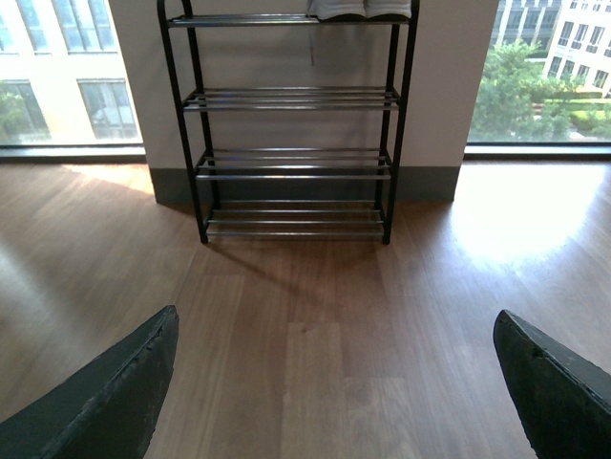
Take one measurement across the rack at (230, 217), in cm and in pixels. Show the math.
Actual size: about 53.6 cm
Edges: (178, 121), (405, 121)
Size in the image = 405 - 178 = 227 px
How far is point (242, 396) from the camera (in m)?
0.648
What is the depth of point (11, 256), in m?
0.982
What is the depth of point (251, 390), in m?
0.656
